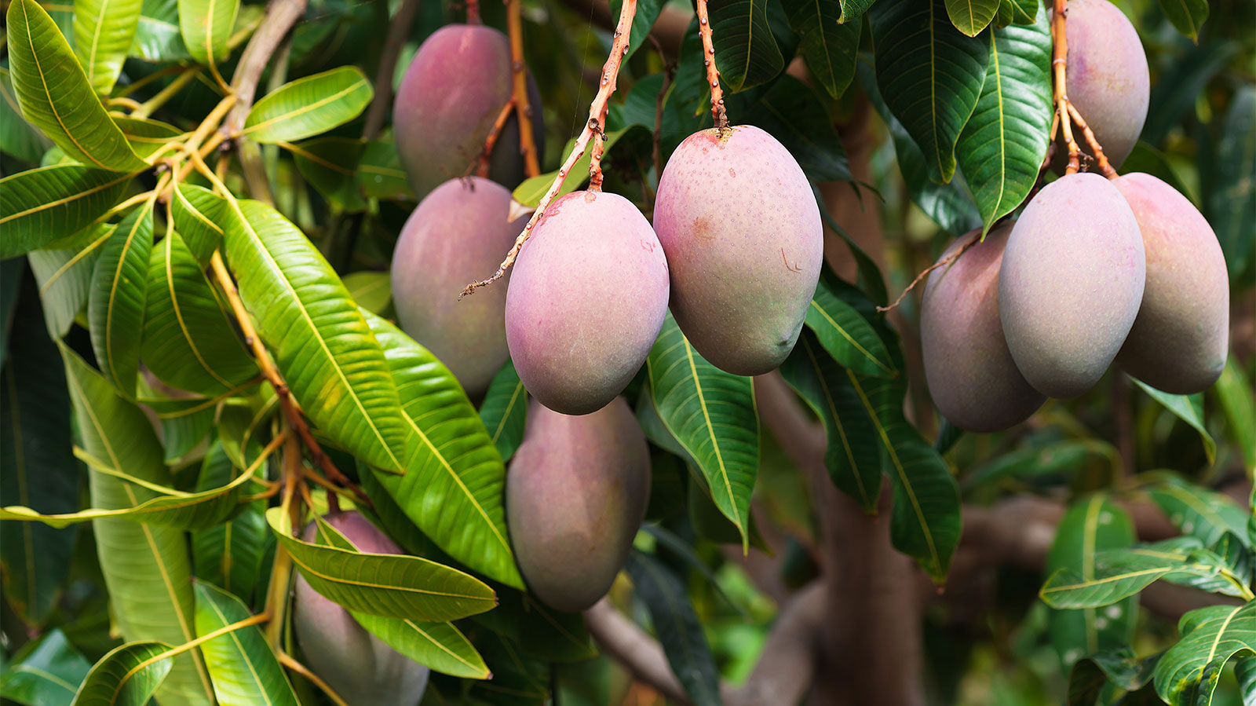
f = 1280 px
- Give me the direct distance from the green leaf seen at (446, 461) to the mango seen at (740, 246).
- Somewhere around 22.1 cm.
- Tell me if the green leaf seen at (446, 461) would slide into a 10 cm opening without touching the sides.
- Yes
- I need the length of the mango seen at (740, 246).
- Somewhere around 9.9 cm.
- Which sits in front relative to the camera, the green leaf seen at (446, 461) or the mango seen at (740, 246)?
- The mango is in front.
